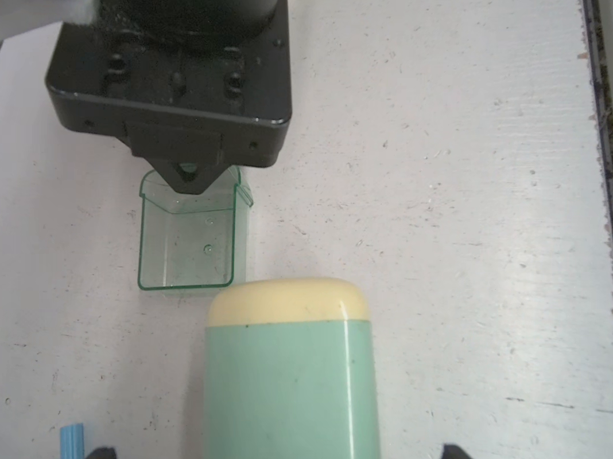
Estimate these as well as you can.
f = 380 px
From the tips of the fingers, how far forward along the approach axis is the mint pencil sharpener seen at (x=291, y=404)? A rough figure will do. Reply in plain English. In the pointing direction, the distance still to close between the jaws and the mint pencil sharpener seen at (x=291, y=404) is 1 in.
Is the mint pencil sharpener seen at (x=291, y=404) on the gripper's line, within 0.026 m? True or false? True
